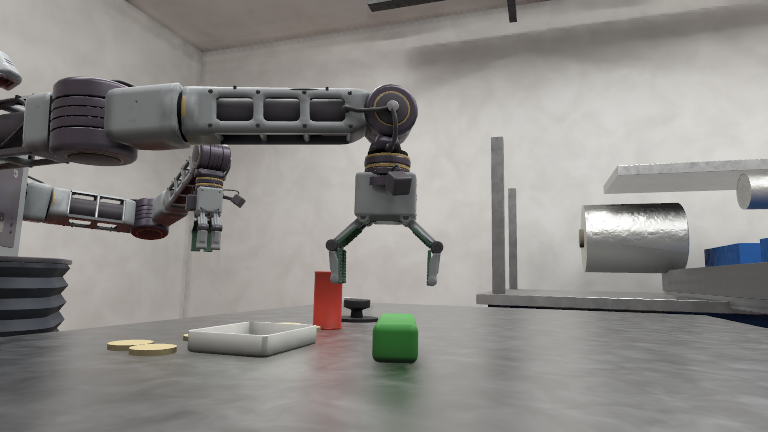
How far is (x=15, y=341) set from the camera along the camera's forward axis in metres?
0.737

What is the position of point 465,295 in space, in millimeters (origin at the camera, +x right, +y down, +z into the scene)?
(752, 734, 4393)

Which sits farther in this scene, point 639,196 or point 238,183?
point 238,183

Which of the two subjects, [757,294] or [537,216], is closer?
[757,294]

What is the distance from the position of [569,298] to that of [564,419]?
1946 mm

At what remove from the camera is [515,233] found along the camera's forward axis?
376.5 centimetres

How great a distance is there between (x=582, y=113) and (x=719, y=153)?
111.7 centimetres

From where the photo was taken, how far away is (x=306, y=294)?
16.034 feet

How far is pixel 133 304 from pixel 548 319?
445.6 centimetres

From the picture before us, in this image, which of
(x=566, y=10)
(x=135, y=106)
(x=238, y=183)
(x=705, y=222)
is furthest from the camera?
(x=238, y=183)

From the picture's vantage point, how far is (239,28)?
16.848ft

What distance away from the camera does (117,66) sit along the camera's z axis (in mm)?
4549

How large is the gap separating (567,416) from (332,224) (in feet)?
14.958

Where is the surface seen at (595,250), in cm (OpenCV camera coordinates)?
(129.3, 21.1, 291.0)

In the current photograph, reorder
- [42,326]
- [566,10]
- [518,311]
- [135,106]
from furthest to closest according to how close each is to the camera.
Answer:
[566,10]
[518,311]
[42,326]
[135,106]

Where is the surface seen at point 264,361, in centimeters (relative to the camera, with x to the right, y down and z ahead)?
(-15.3, 18.7, 61.1)

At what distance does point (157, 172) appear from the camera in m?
5.003

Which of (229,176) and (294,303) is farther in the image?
(229,176)

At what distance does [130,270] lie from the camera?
4647 millimetres

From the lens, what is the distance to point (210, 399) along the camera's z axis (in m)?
0.421

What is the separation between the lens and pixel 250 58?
5.484 m

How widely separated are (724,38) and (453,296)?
318.3 centimetres

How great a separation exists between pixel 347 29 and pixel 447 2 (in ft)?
3.733
